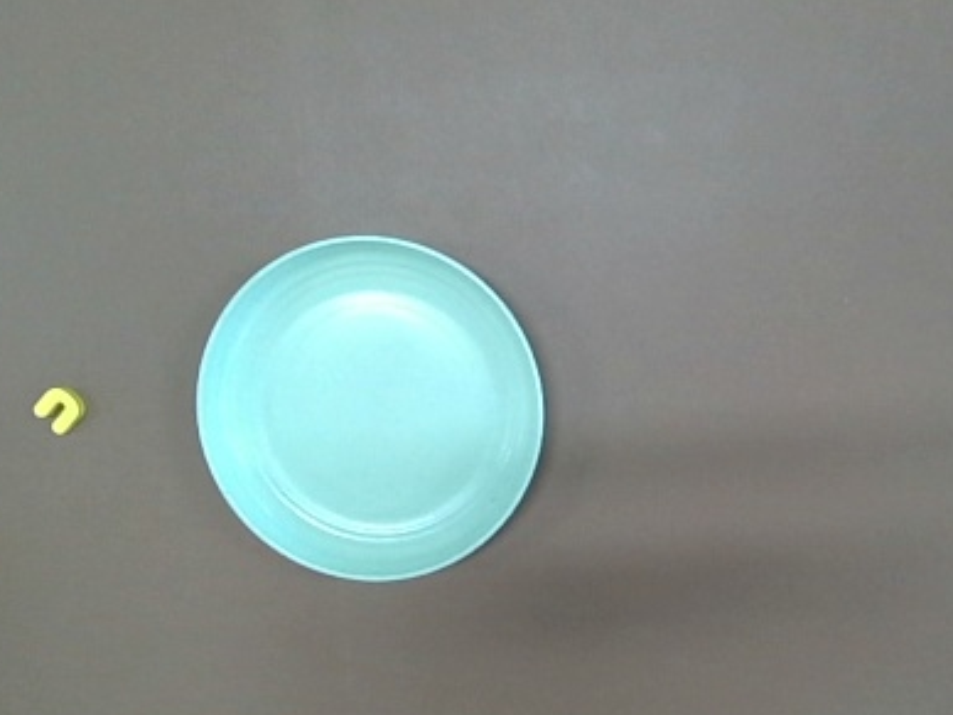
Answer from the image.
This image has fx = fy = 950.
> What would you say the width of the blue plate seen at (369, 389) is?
19.8 centimeters.
